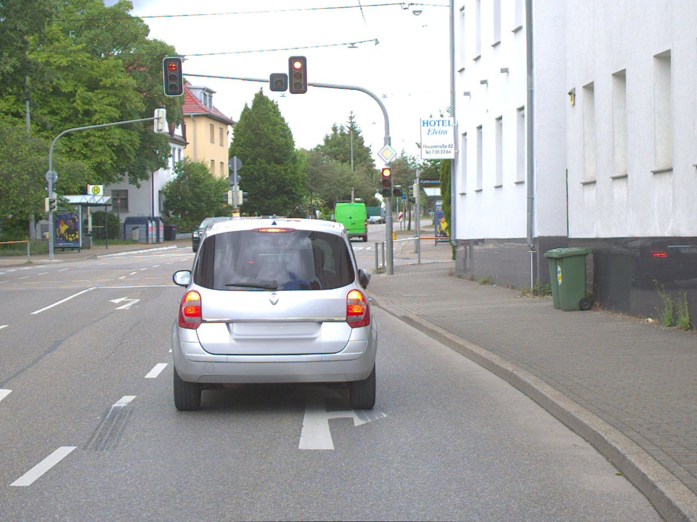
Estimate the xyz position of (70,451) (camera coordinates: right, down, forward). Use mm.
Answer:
(-1891, 1289, 10158)

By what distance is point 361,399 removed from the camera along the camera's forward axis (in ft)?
39.0

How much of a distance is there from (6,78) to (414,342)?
26162 millimetres

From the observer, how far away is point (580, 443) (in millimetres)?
10609

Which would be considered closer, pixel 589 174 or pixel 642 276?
pixel 642 276

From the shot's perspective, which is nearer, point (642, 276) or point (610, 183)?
point (642, 276)

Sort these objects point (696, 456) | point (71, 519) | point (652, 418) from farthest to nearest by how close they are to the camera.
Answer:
point (652, 418) → point (696, 456) → point (71, 519)

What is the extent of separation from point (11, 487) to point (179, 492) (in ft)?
3.36

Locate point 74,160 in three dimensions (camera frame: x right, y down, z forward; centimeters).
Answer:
(-1276, -465, 6940)

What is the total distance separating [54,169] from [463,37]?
36.3m

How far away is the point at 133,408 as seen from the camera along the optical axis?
1252 cm

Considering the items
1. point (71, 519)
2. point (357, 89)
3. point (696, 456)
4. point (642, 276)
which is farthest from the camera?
point (357, 89)

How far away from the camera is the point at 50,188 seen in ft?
226

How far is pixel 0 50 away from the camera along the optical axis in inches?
1770

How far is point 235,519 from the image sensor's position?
25.8 feet

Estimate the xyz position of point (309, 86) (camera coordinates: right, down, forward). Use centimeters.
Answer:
(-108, -480, 4122)

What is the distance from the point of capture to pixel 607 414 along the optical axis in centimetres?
1131

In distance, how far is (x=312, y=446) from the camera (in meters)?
10.3

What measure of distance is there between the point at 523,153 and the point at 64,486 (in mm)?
21786

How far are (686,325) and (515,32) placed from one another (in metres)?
13.0

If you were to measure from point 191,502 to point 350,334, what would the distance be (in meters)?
3.40

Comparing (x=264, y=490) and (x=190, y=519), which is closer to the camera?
(x=190, y=519)

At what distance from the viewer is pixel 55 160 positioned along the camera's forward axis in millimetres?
68808
